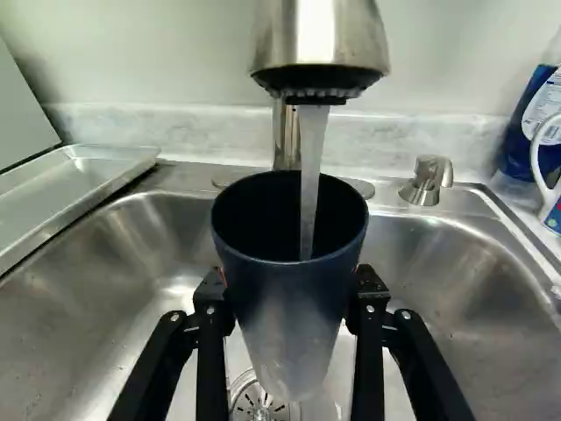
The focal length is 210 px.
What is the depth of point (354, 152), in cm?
36.6
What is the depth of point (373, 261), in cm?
33.4
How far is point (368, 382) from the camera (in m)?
0.087
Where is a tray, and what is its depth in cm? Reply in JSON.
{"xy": [47, 188], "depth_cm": 36.1}
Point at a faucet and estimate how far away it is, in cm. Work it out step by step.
Position in the image: (433, 168)
Endpoints: (416, 204), (442, 157)
Size in pixels = √((442 - 416)² + (204 - 157)²) = 54 px
True size ≈ 6.9 cm
Depth = focal length × true size / size in pixels = 210 × 6.9 / 54 = 26.8 cm
